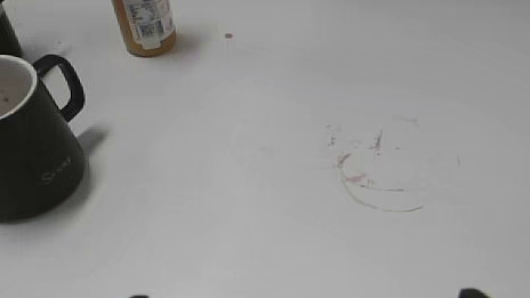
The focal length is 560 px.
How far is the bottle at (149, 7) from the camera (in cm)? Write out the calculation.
Physical size ≈ 4.8 cm
Opposite edges: (117, 14), (169, 4)
Size in pixels = √((169 - 117)² + (14 - 4)²) = 53 px
Depth = focal length · physical size / size in pixels = 560 · 4.8 / 53 = 50.7 cm
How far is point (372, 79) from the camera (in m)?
0.516
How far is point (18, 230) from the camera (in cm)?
40.9
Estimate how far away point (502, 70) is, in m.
0.520
